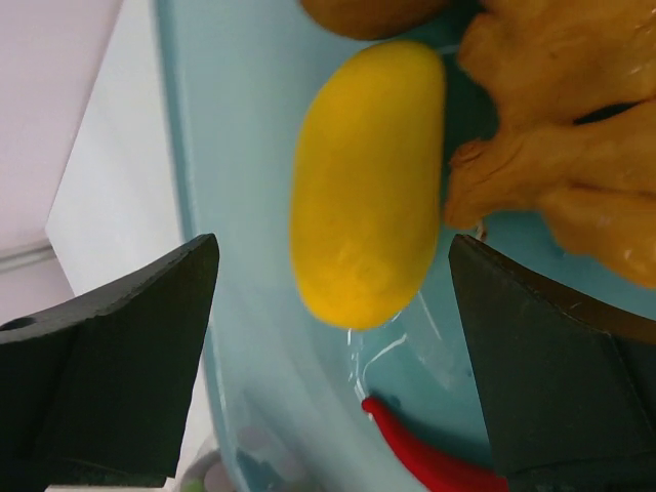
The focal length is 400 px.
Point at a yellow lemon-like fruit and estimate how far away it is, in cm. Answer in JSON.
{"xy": [367, 185], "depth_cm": 13.3}
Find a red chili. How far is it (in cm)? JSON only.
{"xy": [431, 461], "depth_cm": 21.0}
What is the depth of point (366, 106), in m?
0.131
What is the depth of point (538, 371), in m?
0.081
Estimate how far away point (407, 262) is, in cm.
14.1
